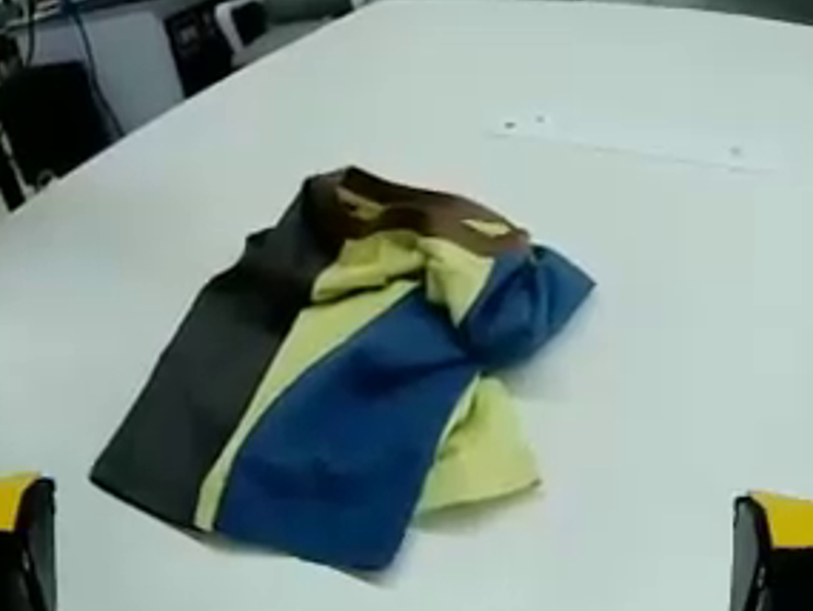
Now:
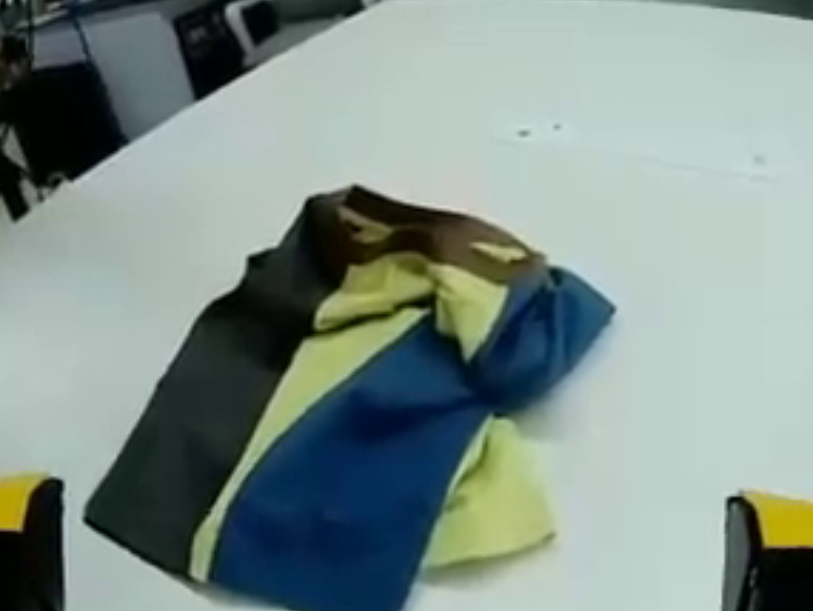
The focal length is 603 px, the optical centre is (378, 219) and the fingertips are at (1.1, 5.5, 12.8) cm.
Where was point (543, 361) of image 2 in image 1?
[527, 326]
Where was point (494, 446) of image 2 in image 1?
[482, 403]
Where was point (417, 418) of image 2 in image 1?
[410, 376]
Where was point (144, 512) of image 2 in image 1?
[149, 470]
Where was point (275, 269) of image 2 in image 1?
[274, 245]
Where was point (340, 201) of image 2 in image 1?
[337, 181]
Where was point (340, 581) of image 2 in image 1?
[339, 527]
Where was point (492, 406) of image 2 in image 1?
[479, 365]
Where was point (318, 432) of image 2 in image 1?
[316, 391]
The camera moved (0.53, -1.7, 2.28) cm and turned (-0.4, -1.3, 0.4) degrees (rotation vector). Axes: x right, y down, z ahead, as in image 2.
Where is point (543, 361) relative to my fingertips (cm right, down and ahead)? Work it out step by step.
Same point in image 1: (527, 326)
Lens distortion: too large to triangulate
Depth ≈ 29.2 cm
Right of the camera ≈ 8.4 cm
Down from the camera ≈ 7.2 cm
Offset = (right, down, depth) - fingertips = (8.4, 7.2, 29.2) - (1.1, 5.5, 12.8) = (7.3, 1.7, 16.4) cm
Between the fingers? no
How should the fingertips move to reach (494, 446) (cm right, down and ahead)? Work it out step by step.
Same point in image 1: (482, 403)
Lens distortion: too large to triangulate
Depth ≈ 27.3 cm
Right of the camera ≈ 5.6 cm
Down from the camera ≈ 11.0 cm
Offset = (right, down, depth) - fingertips = (5.6, 11.0, 27.3) - (1.1, 5.5, 12.8) = (4.5, 5.5, 14.5) cm
Between the fingers? no
